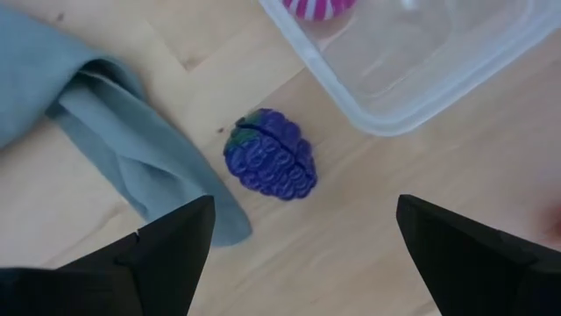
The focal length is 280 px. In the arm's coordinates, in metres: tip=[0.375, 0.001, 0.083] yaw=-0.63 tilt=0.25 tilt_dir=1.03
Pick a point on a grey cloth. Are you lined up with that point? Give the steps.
Grey cloth: pixel (104, 132)
Where the gripper would land: (302, 183)
Error right in the image ≈ -0.125 m
Error up in the image ≈ 0.031 m
Image right, in the arm's axes = (cos(yaw), sin(yaw)) = (cos(-0.63), sin(-0.63)) = (0.808, -0.589)
Image up, in the arm's axes = (-sin(yaw), cos(yaw)) = (0.589, 0.808)
Move = error right · image right + error up · image up = -0.125 · (0.808, -0.589) + 0.031 · (0.589, 0.808) = (-0.083, 0.099) m
New position = tip + move = (0.375, 0.001) + (-0.083, 0.099) = (0.292, 0.100) m
Length of the move = √((-0.083)² + 0.099²) = 0.129 m
Lined up (within 0.02 m)? 0.129 ≥ 0.02, so no
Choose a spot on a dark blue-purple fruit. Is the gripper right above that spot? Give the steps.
Dark blue-purple fruit: pixel (273, 164)
Where the gripper would land: (302, 183)
Error right in the image ≈ -0.017 m
Error up in the image ≈ 0.013 m
Image right, in the arm's axes = (cos(yaw), sin(yaw)) = (cos(-0.63), sin(-0.63)) = (0.808, -0.589)
Image up, in the arm's axes = (-sin(yaw), cos(yaw)) = (0.589, 0.808)
Move = error right · image right + error up · image up = -0.017 · (0.808, -0.589) + 0.013 · (0.589, 0.808) = (-0.006, 0.021) m
New position = tip + move = (0.375, 0.001) + (-0.006, 0.021) = (0.369, 0.022) m
Length of the move = √((-0.006)² + 0.021²) = 0.022 m
Lined up (within 0.02 m)? 0.022 ≥ 0.02, so no
